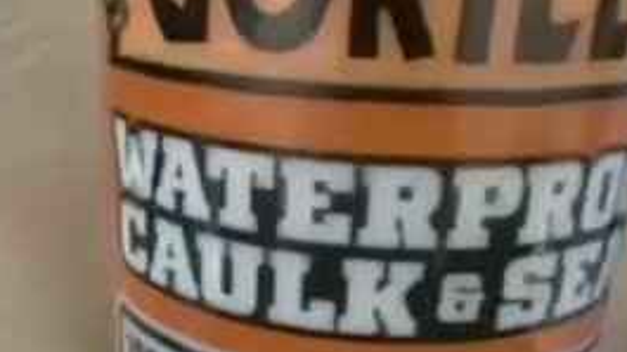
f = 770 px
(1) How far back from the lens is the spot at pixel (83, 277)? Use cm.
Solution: Depth: 9.8 cm.
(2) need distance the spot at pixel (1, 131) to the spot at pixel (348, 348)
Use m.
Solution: Best guess: 0.055 m.
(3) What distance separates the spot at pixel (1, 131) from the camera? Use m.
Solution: Its depth is about 0.090 m.
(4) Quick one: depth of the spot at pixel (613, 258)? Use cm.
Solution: Somewhere near 6.9 cm.
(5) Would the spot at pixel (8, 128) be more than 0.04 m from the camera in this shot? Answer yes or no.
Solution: yes
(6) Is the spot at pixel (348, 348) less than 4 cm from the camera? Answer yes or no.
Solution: no
